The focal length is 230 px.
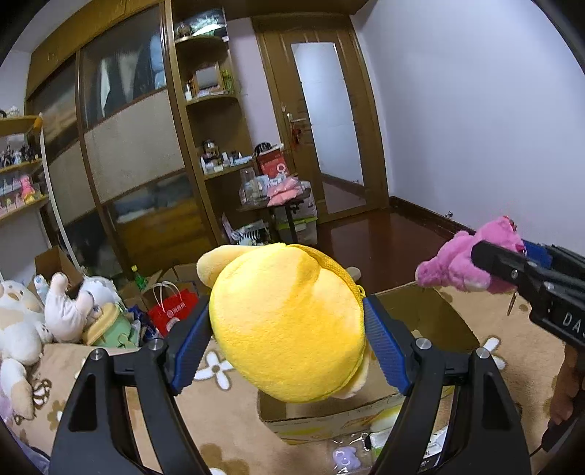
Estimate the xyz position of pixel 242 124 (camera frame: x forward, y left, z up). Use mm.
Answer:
(1275, 293, 721)

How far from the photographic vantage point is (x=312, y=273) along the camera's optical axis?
11.0 centimetres

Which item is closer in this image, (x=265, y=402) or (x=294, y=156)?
(x=265, y=402)

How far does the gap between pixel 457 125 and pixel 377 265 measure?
1.05 metres

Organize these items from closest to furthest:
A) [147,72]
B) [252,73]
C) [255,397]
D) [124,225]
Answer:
[255,397]
[147,72]
[124,225]
[252,73]

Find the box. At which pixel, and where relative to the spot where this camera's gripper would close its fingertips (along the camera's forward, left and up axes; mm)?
[431,314], offset (134, -204, -74)

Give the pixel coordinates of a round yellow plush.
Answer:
(288, 320)

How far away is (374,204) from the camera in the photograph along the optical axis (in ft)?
6.66

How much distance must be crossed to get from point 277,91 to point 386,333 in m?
1.89

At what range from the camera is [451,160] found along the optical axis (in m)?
1.15

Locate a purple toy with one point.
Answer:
[343, 457]

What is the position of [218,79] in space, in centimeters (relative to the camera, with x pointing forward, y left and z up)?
(109.3, 44.3, 99.2)

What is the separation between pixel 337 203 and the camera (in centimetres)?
200.4

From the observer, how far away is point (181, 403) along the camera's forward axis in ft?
0.90

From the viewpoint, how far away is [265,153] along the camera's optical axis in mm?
1525

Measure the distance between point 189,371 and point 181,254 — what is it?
4.597ft

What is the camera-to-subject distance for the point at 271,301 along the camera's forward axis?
9.6cm

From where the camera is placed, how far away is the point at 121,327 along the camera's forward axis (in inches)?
24.61

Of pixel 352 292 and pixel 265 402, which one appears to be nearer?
pixel 352 292

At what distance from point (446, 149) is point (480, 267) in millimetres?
1545
